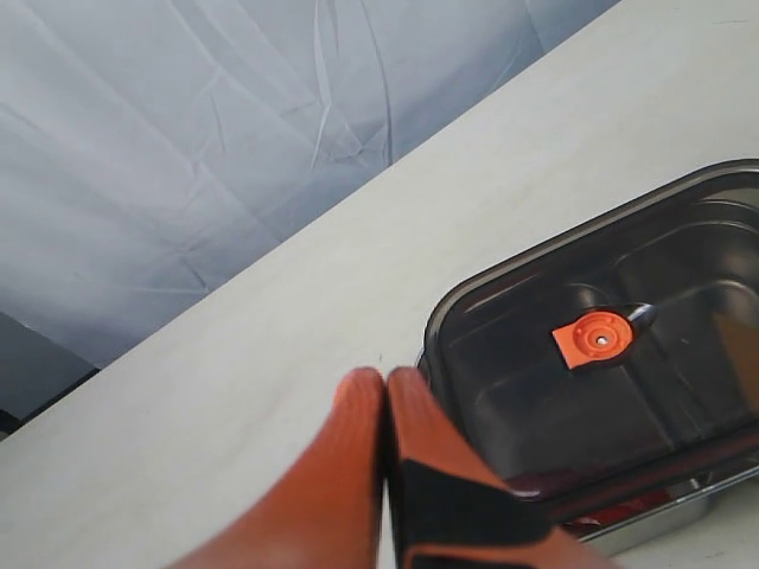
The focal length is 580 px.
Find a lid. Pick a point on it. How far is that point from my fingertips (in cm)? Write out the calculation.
Where the fingertips would meet: pixel (386, 413), depth ≈ 12.0 cm
Lid: pixel (597, 397), depth ≈ 35.3 cm
Forward = object depth − fingertip depth = 35.3 − 12.0 = 23.3 cm
Right of the fingertips ≈ 13.0 cm
Down from the fingertips ≈ 5.2 cm
Straight-line distance = √(forward² + right² + down²) = √(23.3² + 13.0² + 5.2²) = 27.2 cm
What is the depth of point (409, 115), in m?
0.693
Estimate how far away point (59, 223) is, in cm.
64.7
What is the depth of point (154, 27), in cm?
55.8
